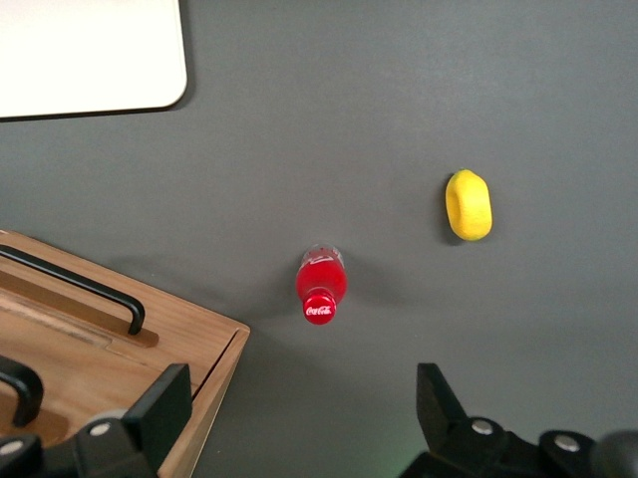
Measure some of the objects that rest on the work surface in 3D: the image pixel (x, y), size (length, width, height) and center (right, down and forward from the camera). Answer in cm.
- red Coca-Cola bottle: [321, 279]; [4.7, 3.7, 19.0]; [0.3, 3.5, 40.4] cm

